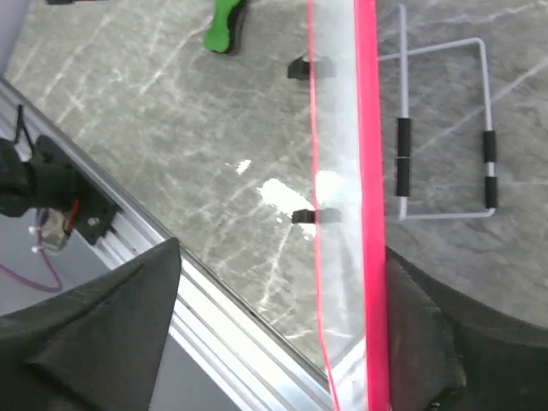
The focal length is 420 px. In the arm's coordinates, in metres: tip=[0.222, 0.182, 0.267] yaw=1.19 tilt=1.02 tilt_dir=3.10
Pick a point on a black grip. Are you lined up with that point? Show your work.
Black grip: pixel (489, 136)
Where the gripper would land if lowered straight down: (420, 233)
Error right in the picture: about 0.058 m
Error up in the picture: about 0.083 m
Picture right, in the arm's axes = (cos(yaw), sin(yaw)) = (cos(1.19), sin(1.19)) = (0.372, 0.928)
Picture up, in the arm's axes = (-sin(yaw), cos(yaw)) = (-0.928, 0.372)
Move = error right * picture right + error up * picture up = 0.058 * (0.372, 0.928) + 0.083 * (-0.928, 0.372) = (-0.055, 0.085) m
Goal = tip + move = (0.222, 0.182) + (-0.055, 0.085) = (0.167, 0.267) m
Distance to move = sqrt((-0.055)^2 + 0.085^2) = 0.101 m
Lined up (within 0.02 m)? 0.101 >= 0.02, so no
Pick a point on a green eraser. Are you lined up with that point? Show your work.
Green eraser: pixel (223, 36)
Where the gripper would land if lowered straight down: (420, 233)
Error right in the picture: about -0.202 m
Error up in the picture: about 0.213 m
Picture right, in the arm's axes = (cos(yaw), sin(yaw)) = (cos(1.19), sin(1.19)) = (0.372, 0.928)
Picture up, in the arm's axes = (-sin(yaw), cos(yaw)) = (-0.928, 0.372)
Move = error right * picture right + error up * picture up = -0.202 * (0.372, 0.928) + 0.213 * (-0.928, 0.372) = (-0.273, -0.108) m
Goal = tip + move = (0.222, 0.182) + (-0.273, -0.108) = (-0.051, 0.074) m
Distance to move = sqrt((-0.273)^2 + (-0.108)^2) = 0.294 m
Lined up (within 0.02 m)? 0.294 >= 0.02, so no
